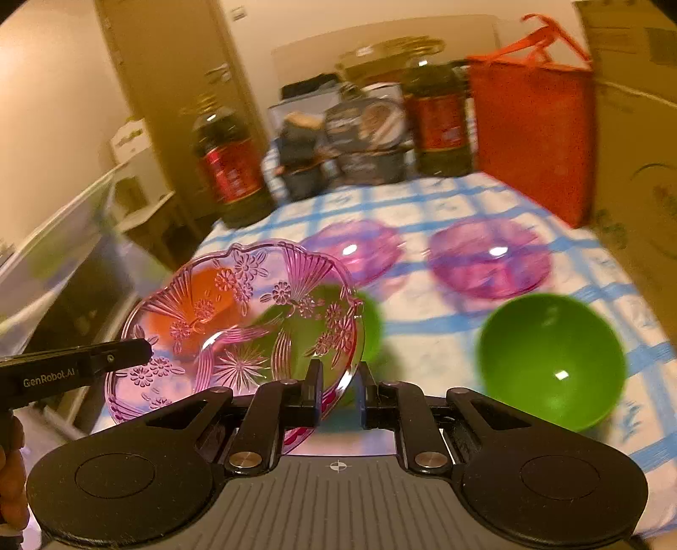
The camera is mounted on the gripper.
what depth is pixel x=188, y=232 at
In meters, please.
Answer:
2.045
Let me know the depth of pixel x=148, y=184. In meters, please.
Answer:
1.471
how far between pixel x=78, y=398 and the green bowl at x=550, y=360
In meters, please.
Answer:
1.043
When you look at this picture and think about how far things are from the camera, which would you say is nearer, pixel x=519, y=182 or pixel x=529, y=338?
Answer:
pixel x=529, y=338
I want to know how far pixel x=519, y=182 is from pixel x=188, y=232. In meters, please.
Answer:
2.079
